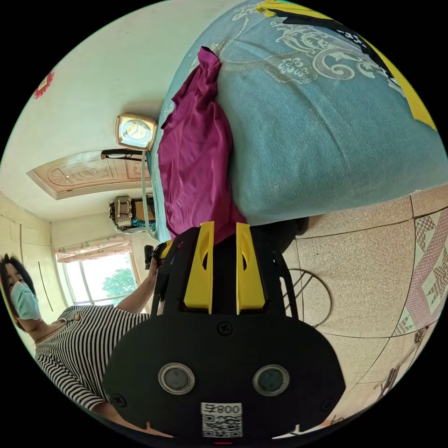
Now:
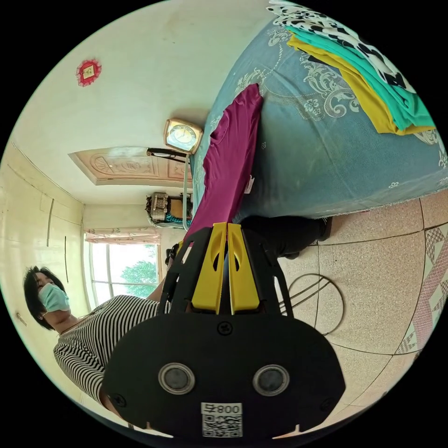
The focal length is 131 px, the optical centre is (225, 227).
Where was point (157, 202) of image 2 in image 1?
[121, 208]
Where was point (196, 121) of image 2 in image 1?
[149, 113]
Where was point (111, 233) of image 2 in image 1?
[80, 248]
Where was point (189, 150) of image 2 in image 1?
[145, 147]
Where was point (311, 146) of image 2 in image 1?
[298, 123]
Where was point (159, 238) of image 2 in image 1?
[130, 245]
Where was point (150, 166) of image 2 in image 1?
[107, 170]
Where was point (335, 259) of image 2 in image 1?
[316, 252]
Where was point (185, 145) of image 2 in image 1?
[139, 141]
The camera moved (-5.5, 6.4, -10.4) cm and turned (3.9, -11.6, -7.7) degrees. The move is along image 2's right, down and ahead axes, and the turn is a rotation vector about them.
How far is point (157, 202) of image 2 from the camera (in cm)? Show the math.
Same point in image 1: (121, 208)
Lens distortion: too large to triangulate
Depth by eye ≈ 244.9 cm
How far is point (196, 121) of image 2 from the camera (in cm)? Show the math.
Same point in image 1: (149, 113)
Lens distortion: too large to triangulate
Depth by eye ≈ 100.9 cm
